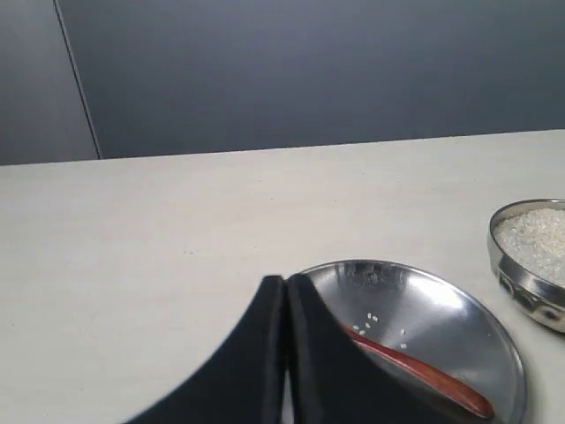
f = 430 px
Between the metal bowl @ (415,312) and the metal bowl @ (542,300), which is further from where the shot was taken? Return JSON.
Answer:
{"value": "metal bowl @ (415,312)"}
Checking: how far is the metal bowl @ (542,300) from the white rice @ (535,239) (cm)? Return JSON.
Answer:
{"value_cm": 7.7}
